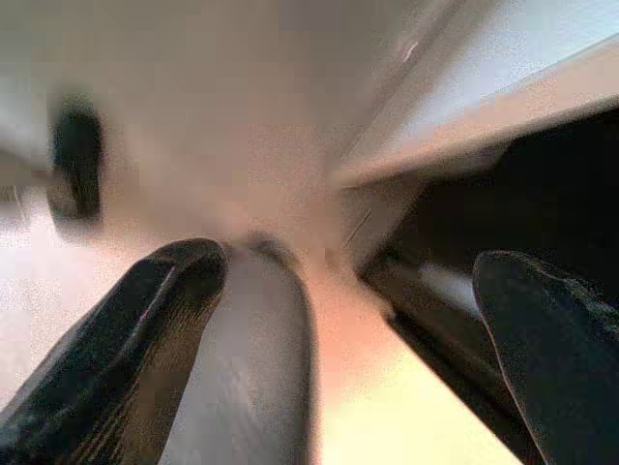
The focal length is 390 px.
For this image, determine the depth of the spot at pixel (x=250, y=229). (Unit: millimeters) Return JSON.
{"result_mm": 620}
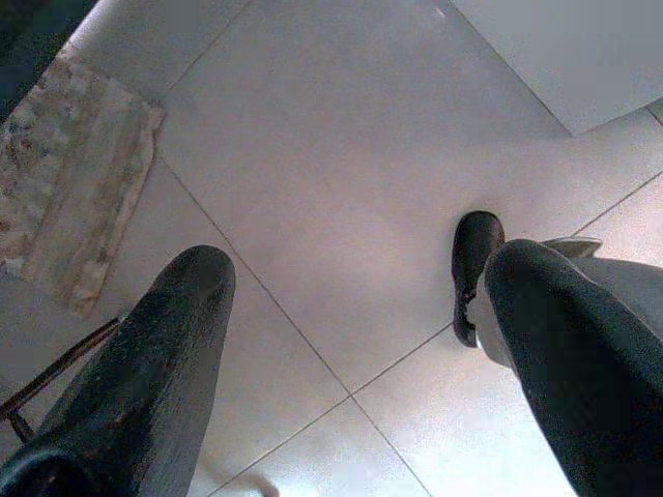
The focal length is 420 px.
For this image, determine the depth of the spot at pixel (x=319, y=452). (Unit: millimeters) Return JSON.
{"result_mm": 648}
